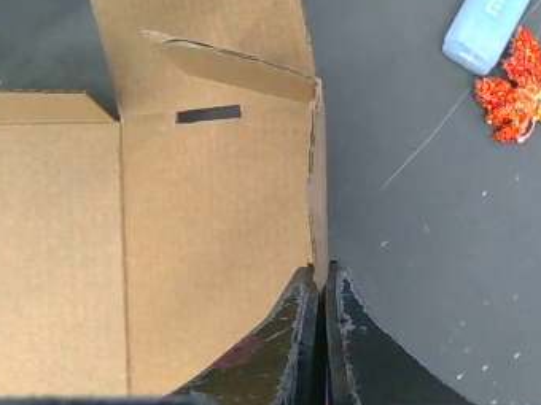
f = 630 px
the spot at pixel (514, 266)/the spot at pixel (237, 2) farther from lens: the spot at pixel (514, 266)
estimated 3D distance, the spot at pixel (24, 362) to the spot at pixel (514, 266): 194 millimeters
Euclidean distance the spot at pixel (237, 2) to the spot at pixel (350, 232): 107 millimeters
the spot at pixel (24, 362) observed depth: 232 millimeters
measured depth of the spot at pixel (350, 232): 248 millimeters
